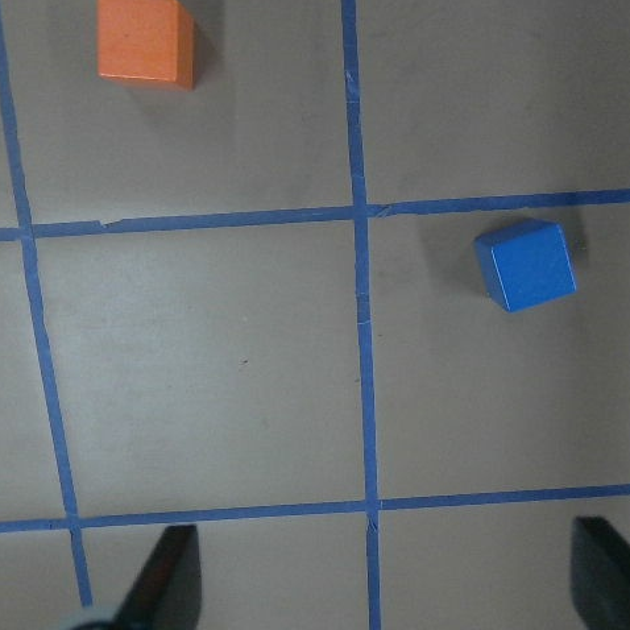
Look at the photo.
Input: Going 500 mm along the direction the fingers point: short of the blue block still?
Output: no
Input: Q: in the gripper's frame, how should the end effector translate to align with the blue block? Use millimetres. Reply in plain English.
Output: Just 113 mm right and 68 mm up.
